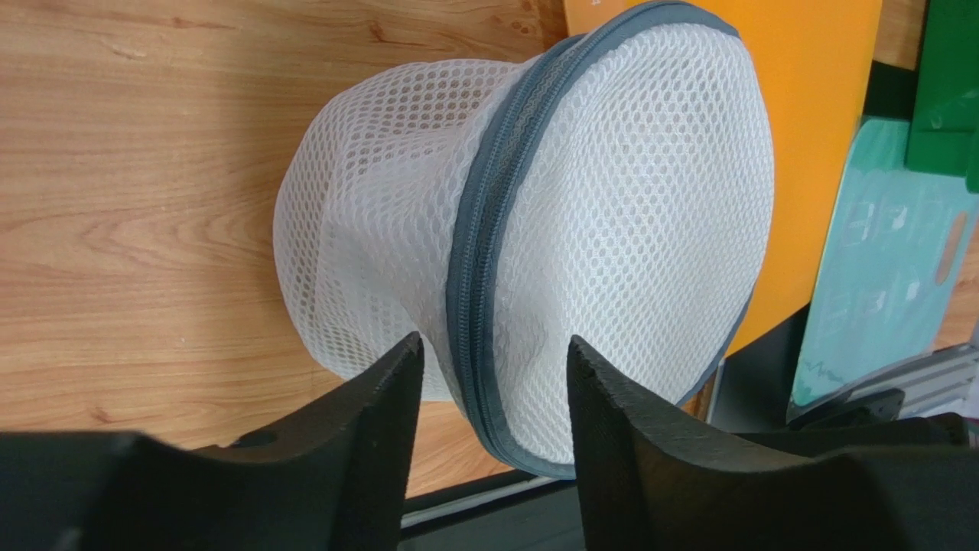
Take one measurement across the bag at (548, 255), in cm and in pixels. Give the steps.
Actual size ≈ 19.7 cm
Edges: (293, 321), (772, 198)
Apparent size = √((772 - 293)² + (321 - 198)²) = 495 px
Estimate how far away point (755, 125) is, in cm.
17.7
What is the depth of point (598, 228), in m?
0.154
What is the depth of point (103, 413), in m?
0.215
